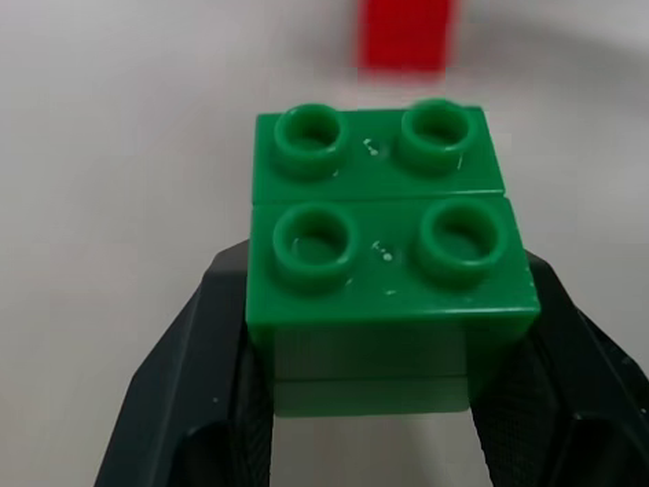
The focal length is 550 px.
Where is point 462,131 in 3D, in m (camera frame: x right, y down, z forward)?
(0.019, -0.016, 0.077)

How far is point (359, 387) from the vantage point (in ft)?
0.26

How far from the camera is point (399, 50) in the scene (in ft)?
0.59

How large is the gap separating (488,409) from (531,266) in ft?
0.07

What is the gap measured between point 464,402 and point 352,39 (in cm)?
15.9

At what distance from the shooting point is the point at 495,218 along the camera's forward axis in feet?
0.22

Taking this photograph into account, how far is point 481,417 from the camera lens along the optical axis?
8.0 cm

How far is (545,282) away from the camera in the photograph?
75 mm

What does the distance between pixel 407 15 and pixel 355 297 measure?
0.435 ft

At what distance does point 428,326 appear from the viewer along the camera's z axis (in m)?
0.07

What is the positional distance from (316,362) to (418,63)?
0.14 metres

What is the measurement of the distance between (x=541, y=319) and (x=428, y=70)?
0.14m

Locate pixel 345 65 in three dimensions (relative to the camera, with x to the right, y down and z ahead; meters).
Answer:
(0.008, -0.065, 0.197)

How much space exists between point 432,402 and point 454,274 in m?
0.03

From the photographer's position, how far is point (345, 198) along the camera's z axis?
0.235ft

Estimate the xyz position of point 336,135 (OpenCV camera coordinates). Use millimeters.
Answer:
(2, -15, 76)

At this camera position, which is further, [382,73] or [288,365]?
[382,73]

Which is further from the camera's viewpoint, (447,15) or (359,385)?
(447,15)

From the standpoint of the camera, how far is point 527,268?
0.217ft

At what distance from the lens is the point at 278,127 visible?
0.242 ft

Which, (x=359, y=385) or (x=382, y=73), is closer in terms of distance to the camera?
(x=359, y=385)
